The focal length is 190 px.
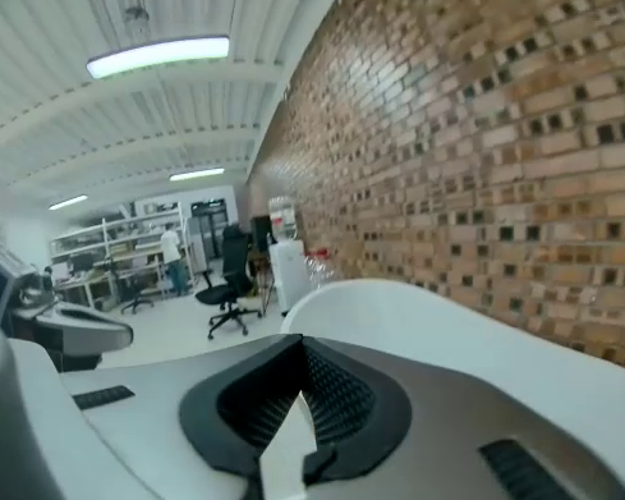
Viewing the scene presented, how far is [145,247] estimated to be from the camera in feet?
11.63

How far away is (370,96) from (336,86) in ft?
1.15

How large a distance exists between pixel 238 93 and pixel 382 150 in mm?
2424

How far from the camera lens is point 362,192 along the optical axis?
1102 millimetres

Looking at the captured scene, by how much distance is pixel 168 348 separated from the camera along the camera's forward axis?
5.452 ft

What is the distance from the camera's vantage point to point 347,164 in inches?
45.69

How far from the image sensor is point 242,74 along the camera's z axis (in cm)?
158.1

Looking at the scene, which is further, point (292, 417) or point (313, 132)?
point (313, 132)

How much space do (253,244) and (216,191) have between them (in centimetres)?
250.4

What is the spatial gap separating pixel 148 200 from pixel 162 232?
3.483 ft

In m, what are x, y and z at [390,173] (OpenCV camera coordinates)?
(0.390, -0.378, 0.882)

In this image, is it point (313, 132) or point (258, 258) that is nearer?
point (313, 132)

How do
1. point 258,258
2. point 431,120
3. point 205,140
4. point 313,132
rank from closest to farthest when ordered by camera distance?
1. point 431,120
2. point 313,132
3. point 258,258
4. point 205,140

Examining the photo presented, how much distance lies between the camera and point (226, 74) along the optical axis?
59.73 inches

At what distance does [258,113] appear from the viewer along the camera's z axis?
104.09 inches

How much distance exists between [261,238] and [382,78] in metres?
2.19

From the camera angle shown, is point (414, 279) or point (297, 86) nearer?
point (414, 279)

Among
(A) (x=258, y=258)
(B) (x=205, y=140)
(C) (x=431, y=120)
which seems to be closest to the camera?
(C) (x=431, y=120)

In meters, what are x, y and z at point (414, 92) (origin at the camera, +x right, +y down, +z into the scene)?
(0.442, -0.659, 0.620)

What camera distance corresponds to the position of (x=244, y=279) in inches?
78.58

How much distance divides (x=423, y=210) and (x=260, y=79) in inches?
89.84

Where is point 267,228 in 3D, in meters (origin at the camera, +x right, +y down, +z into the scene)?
(-0.604, -0.292, 2.545)

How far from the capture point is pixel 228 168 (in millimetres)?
4218
